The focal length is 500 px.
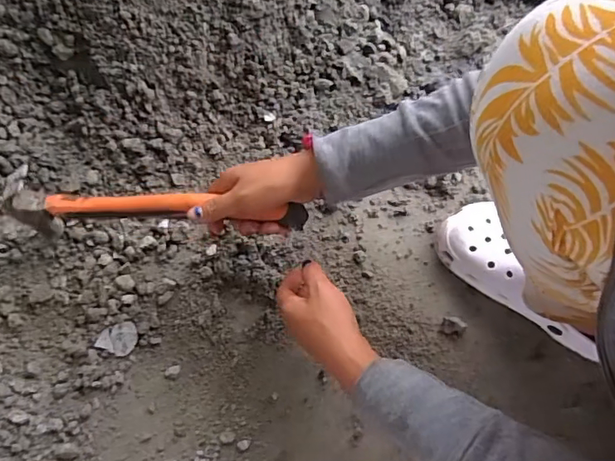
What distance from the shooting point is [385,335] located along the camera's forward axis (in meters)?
0.55

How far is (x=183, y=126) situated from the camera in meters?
0.61

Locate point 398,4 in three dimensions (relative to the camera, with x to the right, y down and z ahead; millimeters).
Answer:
(124, -308, 682)

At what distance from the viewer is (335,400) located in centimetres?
53.0

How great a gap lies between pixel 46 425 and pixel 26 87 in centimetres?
38.8

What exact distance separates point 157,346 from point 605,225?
0.46 m

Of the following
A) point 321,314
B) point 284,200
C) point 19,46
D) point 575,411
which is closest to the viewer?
point 321,314

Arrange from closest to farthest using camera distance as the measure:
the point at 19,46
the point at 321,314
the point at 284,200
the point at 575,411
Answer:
the point at 321,314 → the point at 284,200 → the point at 575,411 → the point at 19,46

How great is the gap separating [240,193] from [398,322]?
236mm

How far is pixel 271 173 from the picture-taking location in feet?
1.49

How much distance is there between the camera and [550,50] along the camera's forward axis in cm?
21.2

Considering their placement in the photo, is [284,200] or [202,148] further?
[202,148]

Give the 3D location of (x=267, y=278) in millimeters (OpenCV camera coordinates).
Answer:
(-45, 54, 562)

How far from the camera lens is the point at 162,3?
57.2cm

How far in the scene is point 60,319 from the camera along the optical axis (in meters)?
0.54

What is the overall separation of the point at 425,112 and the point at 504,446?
0.26 metres

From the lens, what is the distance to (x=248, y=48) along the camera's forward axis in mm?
607

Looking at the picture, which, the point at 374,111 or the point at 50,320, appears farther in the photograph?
the point at 374,111

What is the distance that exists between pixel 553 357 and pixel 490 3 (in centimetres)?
48.1

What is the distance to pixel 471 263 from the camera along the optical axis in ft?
1.79

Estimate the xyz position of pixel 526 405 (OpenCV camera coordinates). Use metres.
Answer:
(0.230, 0.183, 0.525)

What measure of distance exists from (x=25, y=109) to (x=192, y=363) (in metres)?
0.37

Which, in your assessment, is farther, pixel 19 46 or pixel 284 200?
pixel 19 46
